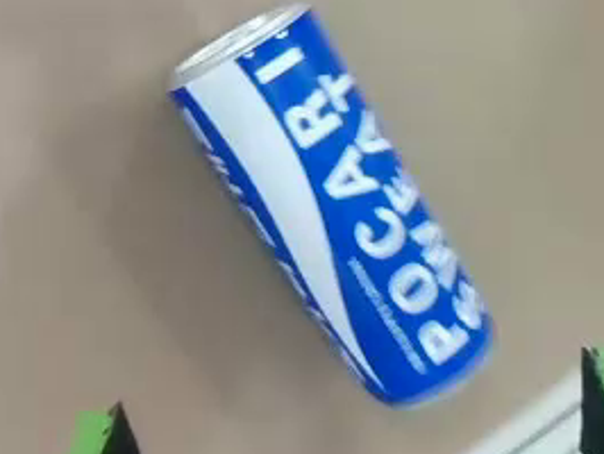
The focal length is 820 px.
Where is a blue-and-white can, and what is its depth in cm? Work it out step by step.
Position in the image: (271, 103)
Edges: (272, 251), (405, 168)
Apparent size = sqrt((405 - 272)^2 + (251 - 168)^2) = 157 px
True size: about 4.9 cm
Depth = focal length * true size / apparent size = 820 * 4.9 / 157 = 25.6 cm
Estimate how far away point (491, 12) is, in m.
0.324
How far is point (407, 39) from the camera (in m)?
0.308
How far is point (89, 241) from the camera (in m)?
0.263
